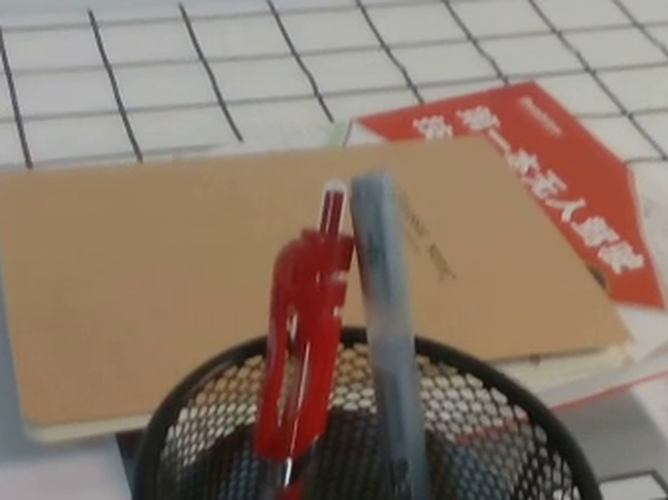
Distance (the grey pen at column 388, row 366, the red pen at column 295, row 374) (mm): 20
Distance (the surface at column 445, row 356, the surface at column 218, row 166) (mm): 244
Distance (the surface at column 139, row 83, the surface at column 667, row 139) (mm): 251
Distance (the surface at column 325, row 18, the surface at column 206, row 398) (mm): 432
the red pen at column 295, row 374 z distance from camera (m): 0.251
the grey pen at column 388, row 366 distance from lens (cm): 25.5
